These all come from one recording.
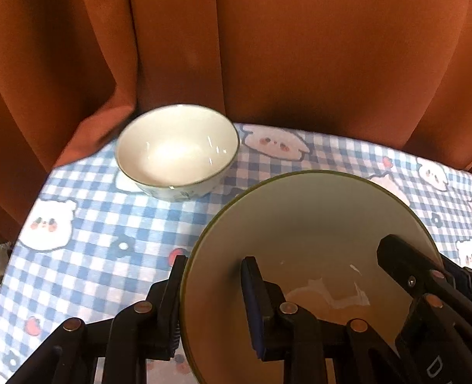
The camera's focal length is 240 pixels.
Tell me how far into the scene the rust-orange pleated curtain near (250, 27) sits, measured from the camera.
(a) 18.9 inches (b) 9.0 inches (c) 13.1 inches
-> b
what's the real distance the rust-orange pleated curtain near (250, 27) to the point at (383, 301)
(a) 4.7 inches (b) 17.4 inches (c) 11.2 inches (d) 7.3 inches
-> c
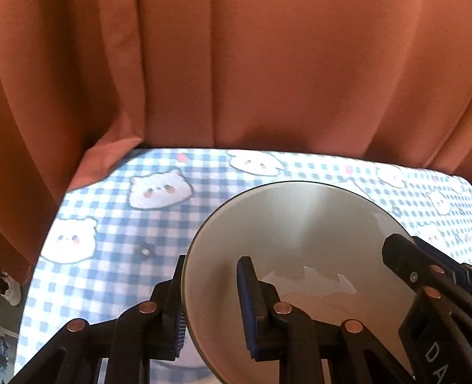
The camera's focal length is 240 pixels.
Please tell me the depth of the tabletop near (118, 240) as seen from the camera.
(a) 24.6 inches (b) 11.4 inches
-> b
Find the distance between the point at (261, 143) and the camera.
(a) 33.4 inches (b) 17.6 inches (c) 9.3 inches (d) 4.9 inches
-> b
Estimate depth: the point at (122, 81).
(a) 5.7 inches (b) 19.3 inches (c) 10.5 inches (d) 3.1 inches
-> c
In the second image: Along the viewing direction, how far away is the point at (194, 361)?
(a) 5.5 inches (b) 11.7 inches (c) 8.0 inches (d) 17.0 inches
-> c
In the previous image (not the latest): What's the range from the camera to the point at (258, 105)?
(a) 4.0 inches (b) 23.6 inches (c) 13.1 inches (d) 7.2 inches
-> c
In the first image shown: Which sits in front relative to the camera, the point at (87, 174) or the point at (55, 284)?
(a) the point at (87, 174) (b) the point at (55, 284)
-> b
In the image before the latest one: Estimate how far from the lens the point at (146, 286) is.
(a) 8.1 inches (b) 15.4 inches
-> a
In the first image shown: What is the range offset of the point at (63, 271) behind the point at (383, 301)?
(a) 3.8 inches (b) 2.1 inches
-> a
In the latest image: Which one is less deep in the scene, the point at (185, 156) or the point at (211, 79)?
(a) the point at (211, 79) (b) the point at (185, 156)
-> a
